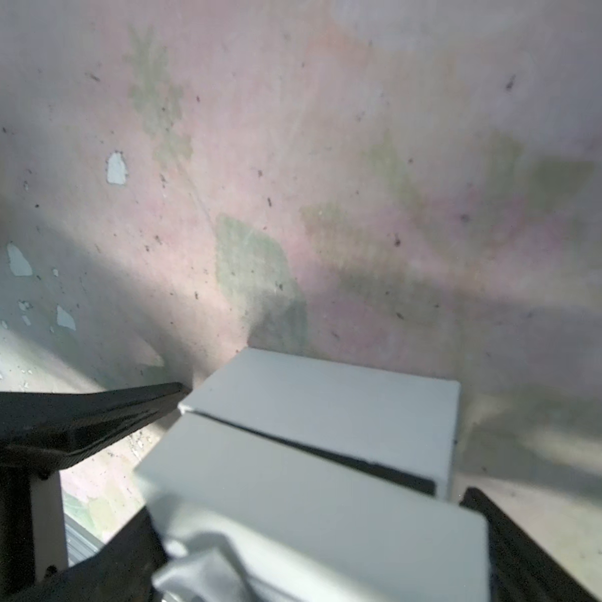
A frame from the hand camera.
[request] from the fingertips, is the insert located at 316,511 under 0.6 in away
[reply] no
